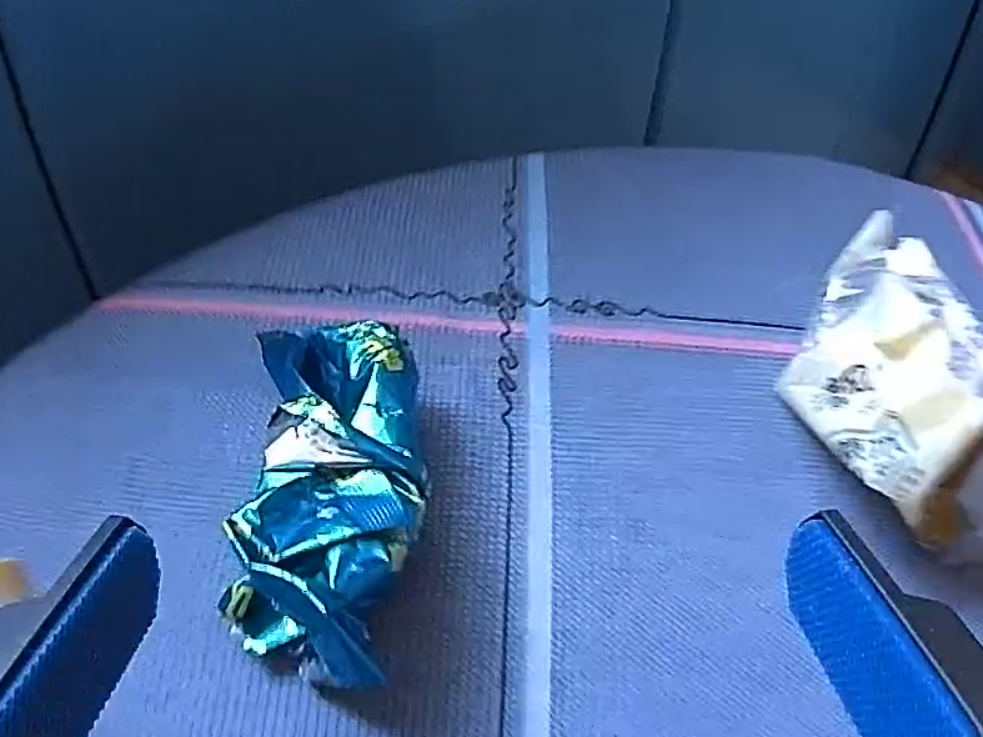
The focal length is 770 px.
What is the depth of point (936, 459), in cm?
12.6
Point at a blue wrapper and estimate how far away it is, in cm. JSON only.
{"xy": [331, 520], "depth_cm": 13.0}
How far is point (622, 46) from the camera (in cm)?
43.8
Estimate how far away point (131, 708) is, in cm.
13.0
